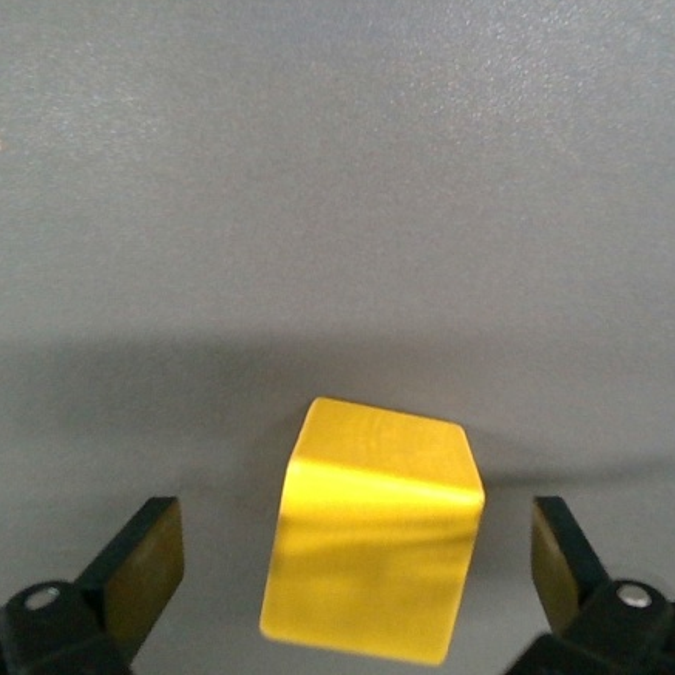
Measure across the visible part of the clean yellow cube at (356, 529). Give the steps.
Actual span ≈ 4.7 cm
Opposite edges: (280, 514), (472, 552)
Apparent span = √((472 - 280)² + (552 - 514)²) = 196 px
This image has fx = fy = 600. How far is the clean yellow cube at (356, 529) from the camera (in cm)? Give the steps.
Depth = focal length × actual span / apparent span = 600 × 4.7 / 196 = 14.4 cm
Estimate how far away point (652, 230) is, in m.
0.188
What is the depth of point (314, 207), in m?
0.185
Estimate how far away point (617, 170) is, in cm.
18.5
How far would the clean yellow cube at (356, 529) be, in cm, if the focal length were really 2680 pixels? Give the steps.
Depth = focal length × actual span / apparent span = 2680 × 4.7 / 196 = 64.3 cm
